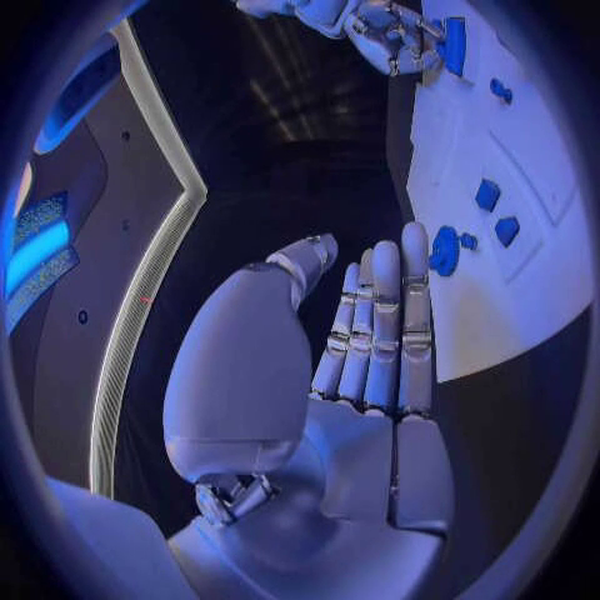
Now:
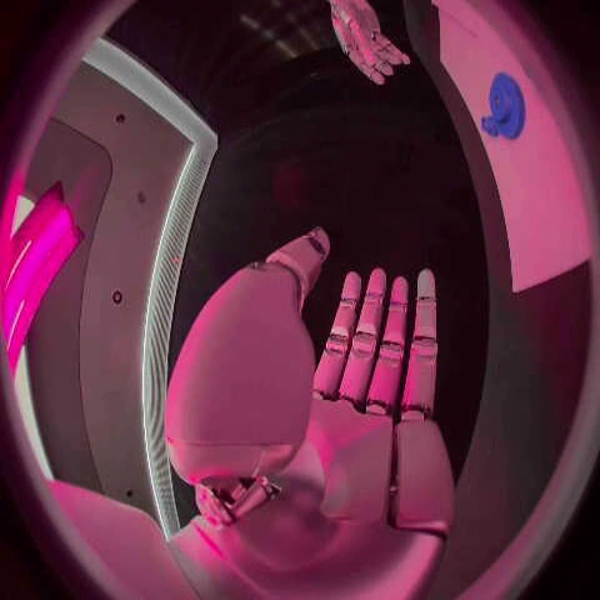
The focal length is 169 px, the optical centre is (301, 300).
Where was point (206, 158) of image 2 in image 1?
[193, 209]
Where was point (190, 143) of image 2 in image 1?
[181, 188]
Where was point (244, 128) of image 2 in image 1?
[232, 192]
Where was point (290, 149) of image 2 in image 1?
[272, 228]
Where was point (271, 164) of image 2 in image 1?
[254, 238]
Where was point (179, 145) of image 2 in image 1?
[170, 186]
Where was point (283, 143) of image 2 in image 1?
[266, 220]
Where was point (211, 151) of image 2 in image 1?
[199, 204]
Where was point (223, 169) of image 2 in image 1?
[207, 225]
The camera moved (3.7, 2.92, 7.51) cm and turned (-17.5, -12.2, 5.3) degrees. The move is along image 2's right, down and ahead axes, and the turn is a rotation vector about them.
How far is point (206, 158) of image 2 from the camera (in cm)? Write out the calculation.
Match in image 1: (193, 209)
Lens distortion: too large to triangulate
Estimated depth ≈ 129.4 cm
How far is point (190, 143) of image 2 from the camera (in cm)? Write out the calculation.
Match in image 1: (181, 188)
Lens distortion: too large to triangulate
Estimated depth ≈ 114.7 cm
